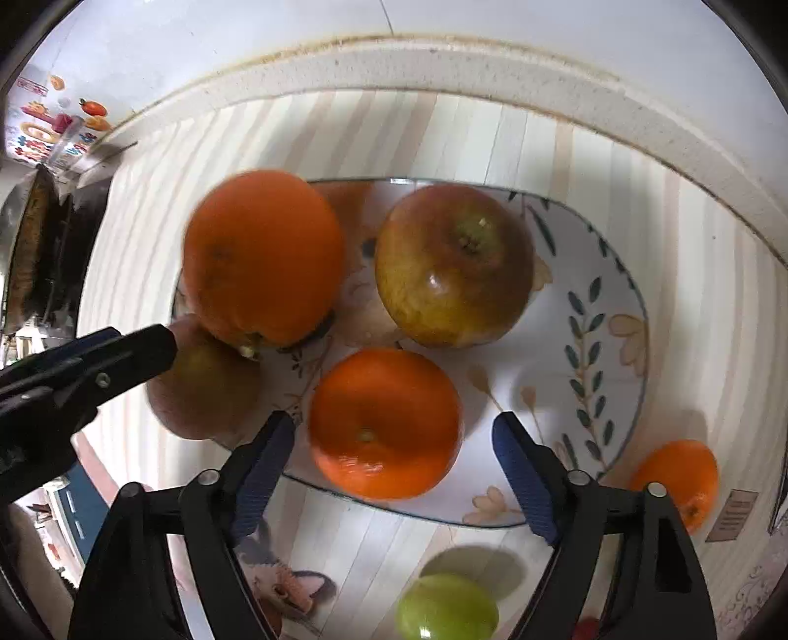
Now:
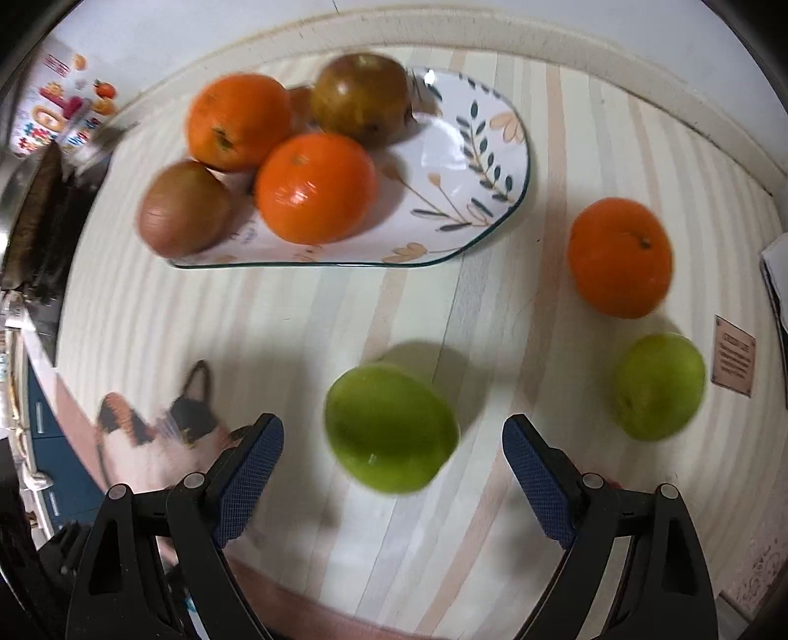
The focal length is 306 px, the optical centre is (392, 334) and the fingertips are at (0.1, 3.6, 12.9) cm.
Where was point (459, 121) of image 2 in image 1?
[571, 299]
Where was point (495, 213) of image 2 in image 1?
[583, 471]
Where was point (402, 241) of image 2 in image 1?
[482, 484]
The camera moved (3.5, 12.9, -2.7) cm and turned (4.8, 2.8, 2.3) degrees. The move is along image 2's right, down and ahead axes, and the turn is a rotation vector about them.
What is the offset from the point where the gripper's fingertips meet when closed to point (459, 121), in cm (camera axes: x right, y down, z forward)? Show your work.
Same point in image 1: (571, 299)
Lens distortion: too large to triangulate
Depth by eye ≈ 15.9 cm
Right of the camera ≈ 4.3 cm
Down from the camera ≈ -13.8 cm
Offset = (right, down, depth) - fingertips = (4.3, -13.8, 15.9) - (0.1, 3.6, 12.9) = (4.2, -17.4, 3.0) cm
Between the fingers? no
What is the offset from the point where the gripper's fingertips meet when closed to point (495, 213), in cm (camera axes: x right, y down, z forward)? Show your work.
Same point in image 1: (583, 471)
Lens distortion: too large to triangulate
Depth by eye ≈ 13.5 cm
Right of the camera ≈ 5.0 cm
Down from the camera ≈ -5.9 cm
Offset = (right, down, depth) - fingertips = (5.0, -5.9, 13.5) - (0.1, 3.6, 12.9) = (4.9, -9.5, 0.6) cm
Between the fingers? no
